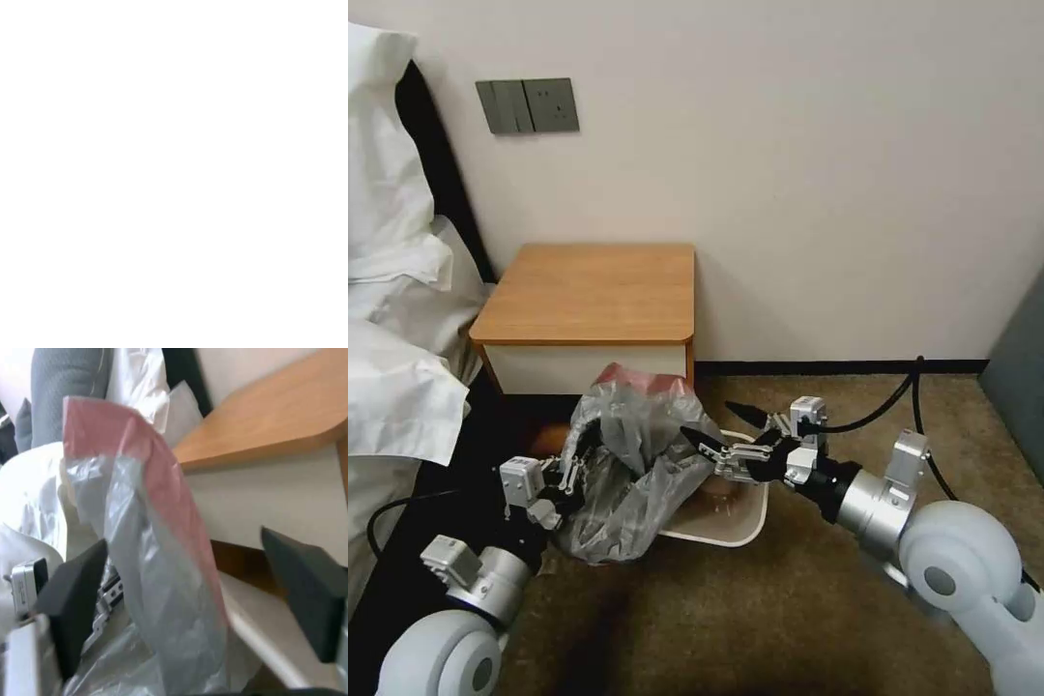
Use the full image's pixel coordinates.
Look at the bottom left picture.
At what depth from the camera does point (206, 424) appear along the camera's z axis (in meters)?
0.594

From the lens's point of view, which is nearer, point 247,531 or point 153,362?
point 247,531

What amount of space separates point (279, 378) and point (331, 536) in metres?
0.319

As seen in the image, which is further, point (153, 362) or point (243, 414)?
point (153, 362)

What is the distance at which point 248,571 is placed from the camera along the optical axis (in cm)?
73.8

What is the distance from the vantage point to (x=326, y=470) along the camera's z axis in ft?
0.971

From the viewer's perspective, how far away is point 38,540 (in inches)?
18.05

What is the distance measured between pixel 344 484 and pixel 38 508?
0.461 meters

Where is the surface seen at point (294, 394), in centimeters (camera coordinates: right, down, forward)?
(20.3, -16.2, 40.0)

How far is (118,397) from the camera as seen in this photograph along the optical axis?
2.293 feet

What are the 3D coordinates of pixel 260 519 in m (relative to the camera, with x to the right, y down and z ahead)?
(0.150, -0.003, 0.412)

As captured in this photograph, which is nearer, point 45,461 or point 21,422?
point 45,461

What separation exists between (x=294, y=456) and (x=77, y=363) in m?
0.592

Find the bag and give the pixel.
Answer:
[161,541]

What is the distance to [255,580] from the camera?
703 millimetres

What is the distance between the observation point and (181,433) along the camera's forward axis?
0.700 m

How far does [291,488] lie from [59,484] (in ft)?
1.152

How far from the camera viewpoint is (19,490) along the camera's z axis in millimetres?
417
